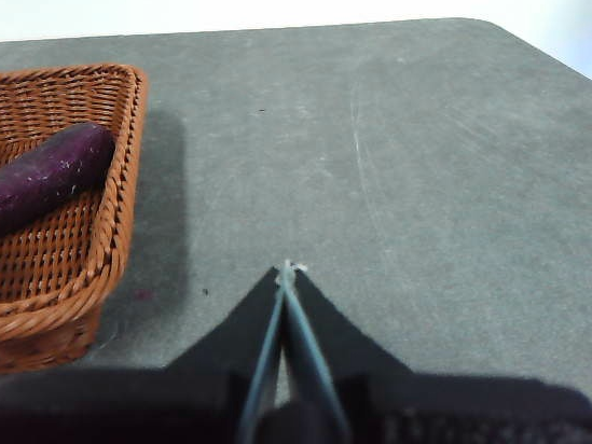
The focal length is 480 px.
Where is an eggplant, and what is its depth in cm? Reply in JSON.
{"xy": [69, 164], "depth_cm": 32.1}
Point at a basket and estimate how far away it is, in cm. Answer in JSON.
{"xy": [55, 268], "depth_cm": 28.5}
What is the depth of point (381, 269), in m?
0.303
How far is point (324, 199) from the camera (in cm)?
36.5
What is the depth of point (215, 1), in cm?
68.2
